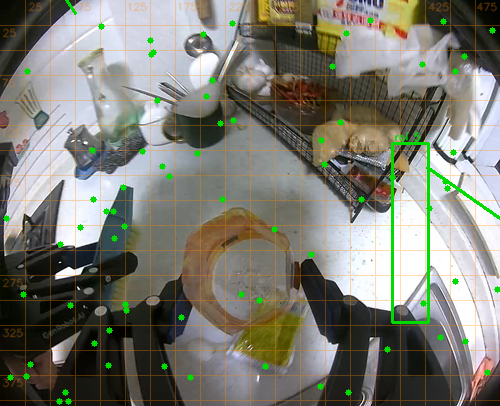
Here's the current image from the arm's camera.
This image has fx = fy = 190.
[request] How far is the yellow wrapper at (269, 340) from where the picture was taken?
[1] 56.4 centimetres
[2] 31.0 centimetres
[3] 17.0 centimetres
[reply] [3]
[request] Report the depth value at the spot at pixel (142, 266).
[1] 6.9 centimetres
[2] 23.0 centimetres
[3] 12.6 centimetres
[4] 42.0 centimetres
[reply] [2]
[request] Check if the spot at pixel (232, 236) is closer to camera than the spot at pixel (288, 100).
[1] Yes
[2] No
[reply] [1]
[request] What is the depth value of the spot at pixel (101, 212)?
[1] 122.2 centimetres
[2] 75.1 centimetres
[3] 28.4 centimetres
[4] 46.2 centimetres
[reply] [3]
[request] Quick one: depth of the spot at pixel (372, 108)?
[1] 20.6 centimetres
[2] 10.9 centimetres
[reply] [1]
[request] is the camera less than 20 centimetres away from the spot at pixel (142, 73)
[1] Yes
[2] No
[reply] [2]
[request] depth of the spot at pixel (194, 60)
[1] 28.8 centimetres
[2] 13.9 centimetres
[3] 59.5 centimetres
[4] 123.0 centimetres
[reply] [1]
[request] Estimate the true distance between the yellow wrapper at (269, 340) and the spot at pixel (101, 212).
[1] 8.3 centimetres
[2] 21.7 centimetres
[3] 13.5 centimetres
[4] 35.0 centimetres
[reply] [4]
